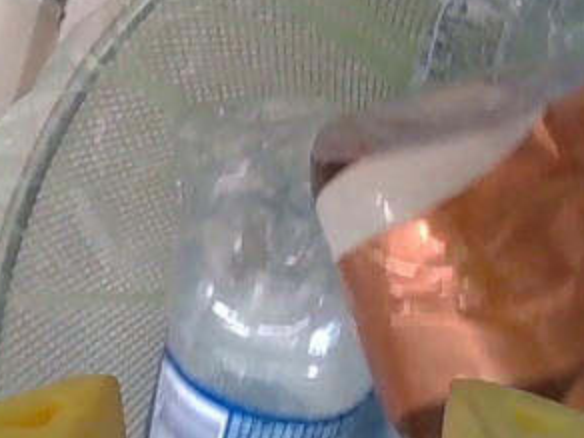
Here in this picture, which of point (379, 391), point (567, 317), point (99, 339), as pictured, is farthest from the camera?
point (99, 339)

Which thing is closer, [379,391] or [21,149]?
[379,391]

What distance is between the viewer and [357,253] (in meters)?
0.149

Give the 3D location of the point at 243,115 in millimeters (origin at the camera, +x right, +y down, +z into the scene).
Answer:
(-18, -38, 286)

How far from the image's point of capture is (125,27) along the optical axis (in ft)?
0.831

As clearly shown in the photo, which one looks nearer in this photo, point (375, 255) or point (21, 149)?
point (375, 255)

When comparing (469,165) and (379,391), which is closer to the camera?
(469,165)

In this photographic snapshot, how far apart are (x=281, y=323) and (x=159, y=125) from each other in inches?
4.55

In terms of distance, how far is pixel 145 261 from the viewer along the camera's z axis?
301 millimetres

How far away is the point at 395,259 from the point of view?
0.467 ft

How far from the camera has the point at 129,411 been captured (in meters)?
0.297

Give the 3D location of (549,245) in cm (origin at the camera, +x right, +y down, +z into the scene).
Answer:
(4.2, 0.4, 13.2)

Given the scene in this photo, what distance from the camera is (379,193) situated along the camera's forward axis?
14.3 centimetres

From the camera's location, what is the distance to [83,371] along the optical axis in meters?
0.282

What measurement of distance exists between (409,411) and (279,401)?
51 mm

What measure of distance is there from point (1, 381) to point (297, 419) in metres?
0.118

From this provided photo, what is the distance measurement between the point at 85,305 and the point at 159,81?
3.32 inches

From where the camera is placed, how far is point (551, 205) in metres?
0.131

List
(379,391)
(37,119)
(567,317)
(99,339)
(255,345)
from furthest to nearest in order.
1. (99,339)
2. (37,119)
3. (255,345)
4. (379,391)
5. (567,317)

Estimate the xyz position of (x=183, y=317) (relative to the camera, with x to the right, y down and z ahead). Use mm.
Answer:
(-28, 24, 203)

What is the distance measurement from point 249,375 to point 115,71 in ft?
0.397

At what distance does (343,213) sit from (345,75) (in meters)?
0.158

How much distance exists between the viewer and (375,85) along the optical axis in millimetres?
308
